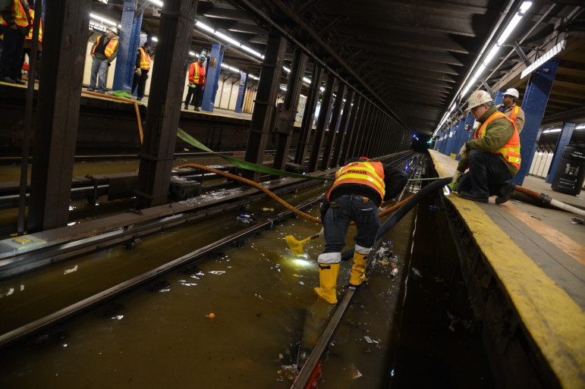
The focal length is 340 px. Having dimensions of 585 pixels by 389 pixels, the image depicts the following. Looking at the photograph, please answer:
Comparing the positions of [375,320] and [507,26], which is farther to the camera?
[507,26]

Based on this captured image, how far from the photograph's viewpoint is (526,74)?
9.25 meters

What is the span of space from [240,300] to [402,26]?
25.9ft

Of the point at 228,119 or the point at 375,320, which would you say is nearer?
the point at 375,320

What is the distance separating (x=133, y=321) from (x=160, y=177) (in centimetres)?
251

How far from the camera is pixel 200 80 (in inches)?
534

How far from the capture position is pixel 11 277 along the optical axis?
9.80ft

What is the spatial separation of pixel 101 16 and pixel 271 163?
41.0 ft

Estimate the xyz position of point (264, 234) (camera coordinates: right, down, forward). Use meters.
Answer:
(-0.44, 0.63, 5.35)

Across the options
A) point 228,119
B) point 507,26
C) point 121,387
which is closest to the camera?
point 121,387

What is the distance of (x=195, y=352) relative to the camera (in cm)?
254

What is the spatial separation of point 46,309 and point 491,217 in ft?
16.8

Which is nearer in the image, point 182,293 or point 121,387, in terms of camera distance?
point 121,387

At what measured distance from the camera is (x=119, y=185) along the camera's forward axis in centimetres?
555

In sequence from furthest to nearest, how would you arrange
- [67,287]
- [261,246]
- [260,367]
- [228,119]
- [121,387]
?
[228,119] → [261,246] → [67,287] → [260,367] → [121,387]

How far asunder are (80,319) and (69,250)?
100 cm

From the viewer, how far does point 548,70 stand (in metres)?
8.83

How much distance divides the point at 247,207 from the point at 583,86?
42.2 feet

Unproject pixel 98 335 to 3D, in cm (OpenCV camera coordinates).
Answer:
(-143, 104, 253)

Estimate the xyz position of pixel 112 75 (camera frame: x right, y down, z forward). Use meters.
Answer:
(-11.91, -7.89, 22.69)

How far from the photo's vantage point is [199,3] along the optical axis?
364 inches

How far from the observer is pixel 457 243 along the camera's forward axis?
504 cm

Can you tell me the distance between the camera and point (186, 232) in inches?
194
